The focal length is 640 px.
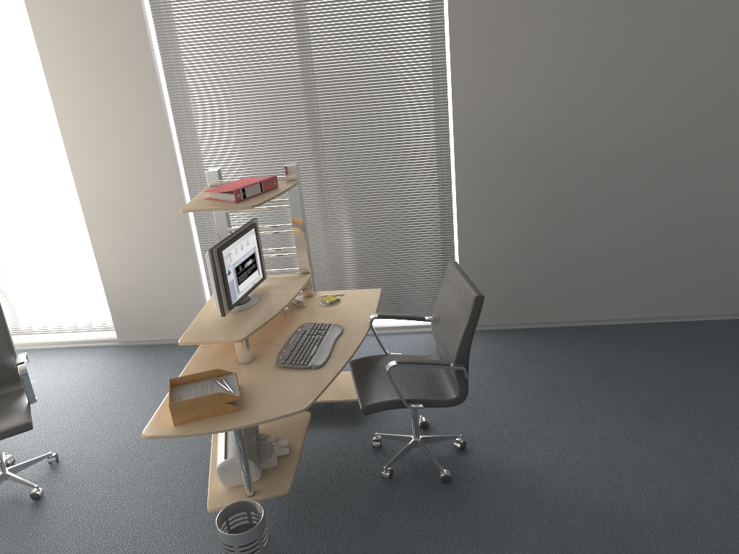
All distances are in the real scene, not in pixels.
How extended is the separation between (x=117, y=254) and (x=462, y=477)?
3142 mm

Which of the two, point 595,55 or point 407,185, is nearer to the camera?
point 595,55

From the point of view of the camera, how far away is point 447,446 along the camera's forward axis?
367 cm

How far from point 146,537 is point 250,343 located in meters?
1.10

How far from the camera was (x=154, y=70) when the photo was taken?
438 centimetres

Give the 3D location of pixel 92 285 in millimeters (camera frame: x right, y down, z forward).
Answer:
(-2234, 67, 5166)

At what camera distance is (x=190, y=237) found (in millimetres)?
4847

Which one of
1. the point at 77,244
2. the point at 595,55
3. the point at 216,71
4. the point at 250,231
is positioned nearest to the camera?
the point at 250,231

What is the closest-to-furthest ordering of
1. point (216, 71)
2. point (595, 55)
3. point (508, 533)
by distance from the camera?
point (508, 533), point (595, 55), point (216, 71)

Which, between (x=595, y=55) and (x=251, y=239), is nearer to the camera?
(x=251, y=239)

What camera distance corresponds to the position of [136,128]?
455 centimetres

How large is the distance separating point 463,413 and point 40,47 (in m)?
3.75

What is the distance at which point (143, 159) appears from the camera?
4.64 m

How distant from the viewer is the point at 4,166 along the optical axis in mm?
4944

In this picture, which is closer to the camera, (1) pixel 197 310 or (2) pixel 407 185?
(2) pixel 407 185

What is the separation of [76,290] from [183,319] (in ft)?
2.98

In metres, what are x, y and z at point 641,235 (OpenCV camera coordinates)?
(1.94, -0.30, 4.56)

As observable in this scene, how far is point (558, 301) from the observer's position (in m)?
4.81

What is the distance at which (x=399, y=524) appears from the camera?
10.3 feet

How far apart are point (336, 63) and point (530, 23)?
1.29 meters

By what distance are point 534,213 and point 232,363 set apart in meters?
2.44

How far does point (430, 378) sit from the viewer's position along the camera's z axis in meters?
3.43

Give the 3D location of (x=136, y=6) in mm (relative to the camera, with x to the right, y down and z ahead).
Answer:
(-1537, -1785, 4228)
